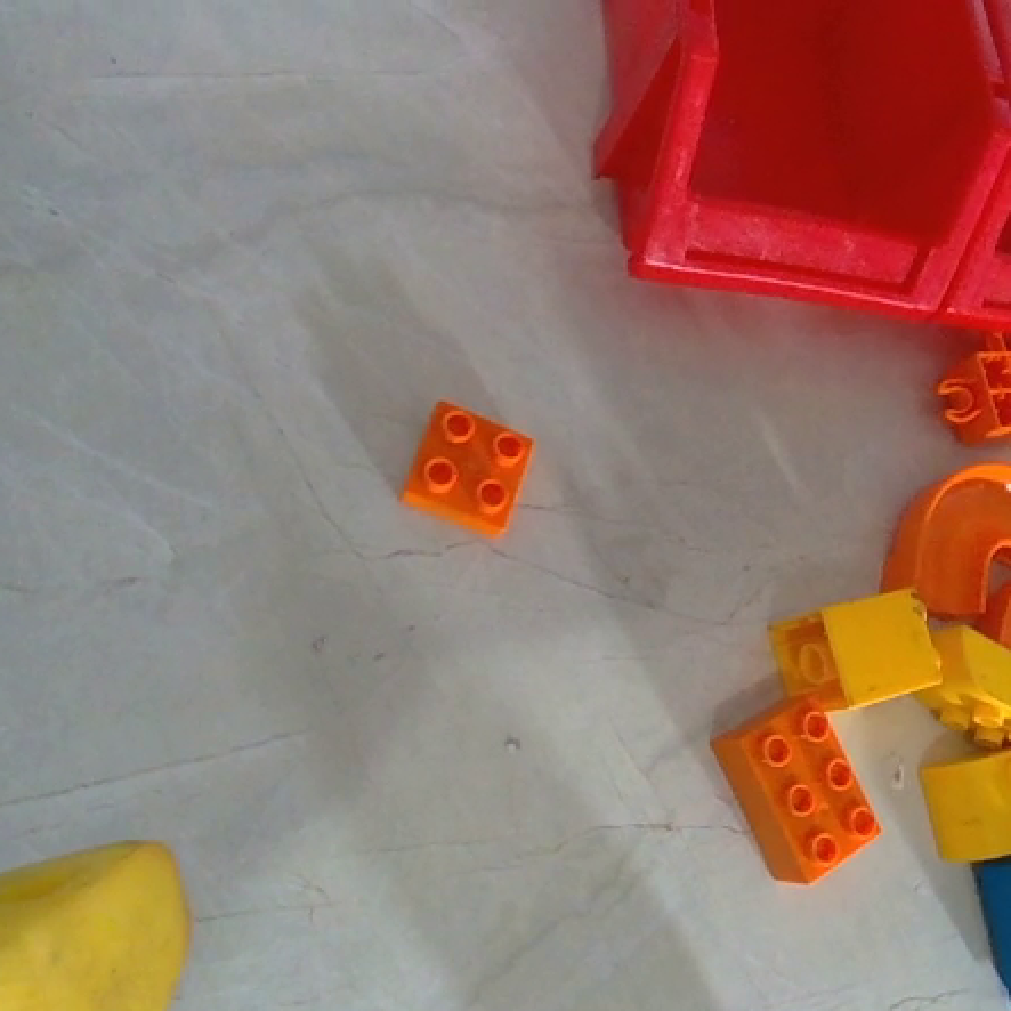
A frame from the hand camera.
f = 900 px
Which side of the image should the orange brick at x=786, y=765 move toward to become horizontally centred?
left
Is the orange brick at x=786, y=765 under 7.8 centimeters across? Reply YES or NO.
YES
